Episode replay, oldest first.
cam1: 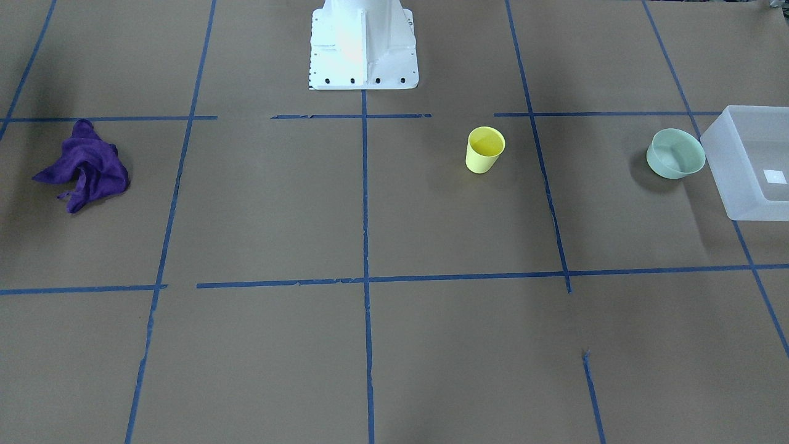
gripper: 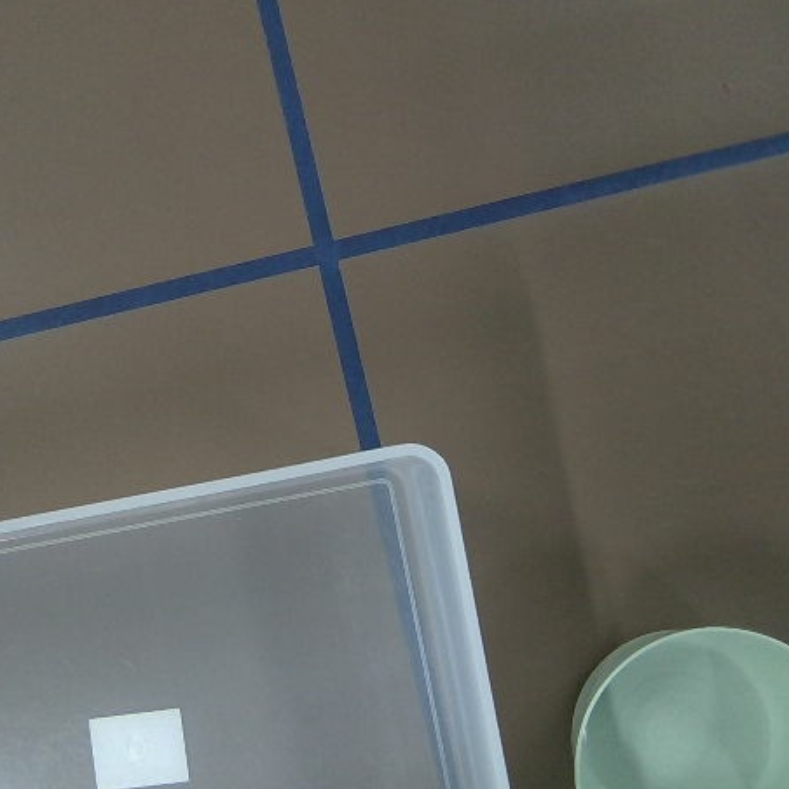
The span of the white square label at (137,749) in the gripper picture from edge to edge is 1.7 inches.
